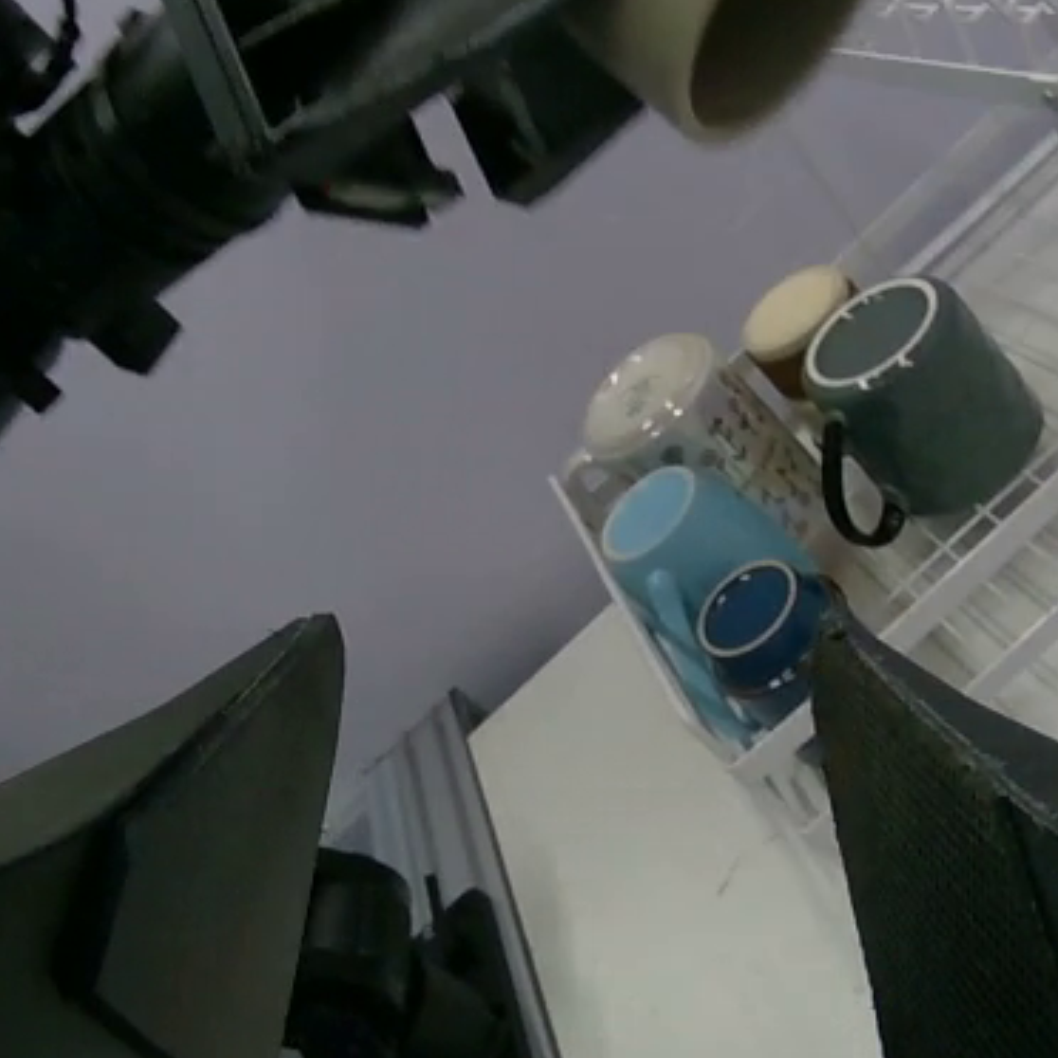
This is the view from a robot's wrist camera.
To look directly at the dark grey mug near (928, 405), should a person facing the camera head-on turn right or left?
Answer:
left
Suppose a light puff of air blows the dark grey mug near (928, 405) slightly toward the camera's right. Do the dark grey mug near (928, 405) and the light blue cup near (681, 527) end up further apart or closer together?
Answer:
further apart
